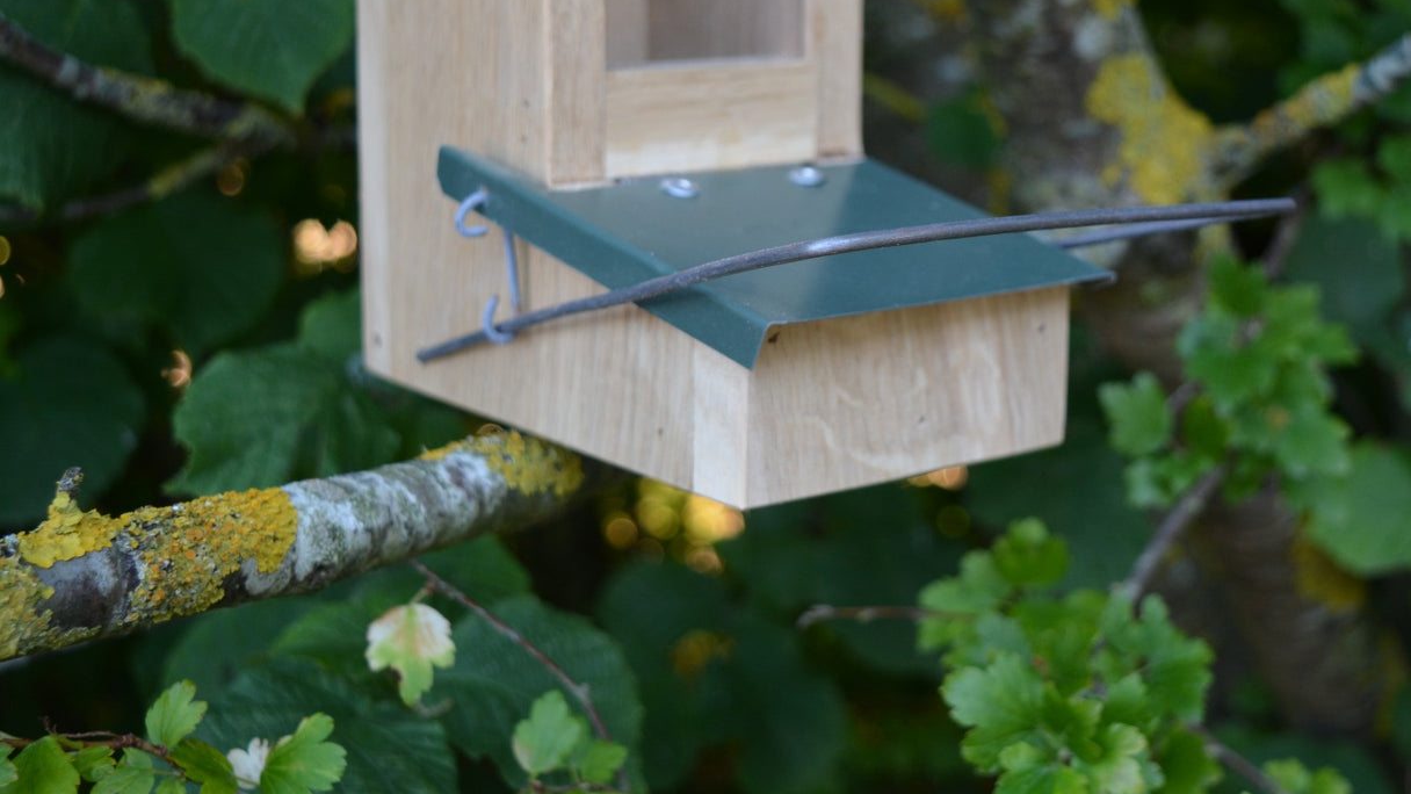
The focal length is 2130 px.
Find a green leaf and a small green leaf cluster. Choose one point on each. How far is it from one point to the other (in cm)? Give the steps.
Green leaf: at (275, 421), depth ≈ 81.6 cm
Small green leaf cluster: at (1065, 677), depth ≈ 73.9 cm
Gap in the image plane ≈ 30.5 cm
Depth gap = 81.6 - 73.9 = 7.7 cm
Total distance = √(gap in the image plane² + depth gap²) = √(30.5² + 7.7²) = 31.5 cm
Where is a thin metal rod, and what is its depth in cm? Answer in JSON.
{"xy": [882, 240], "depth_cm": 63.4}
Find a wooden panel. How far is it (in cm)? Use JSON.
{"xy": [906, 394], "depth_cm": 72.1}
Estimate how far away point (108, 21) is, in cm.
89.1
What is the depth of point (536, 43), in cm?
72.7
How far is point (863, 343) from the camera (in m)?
0.70
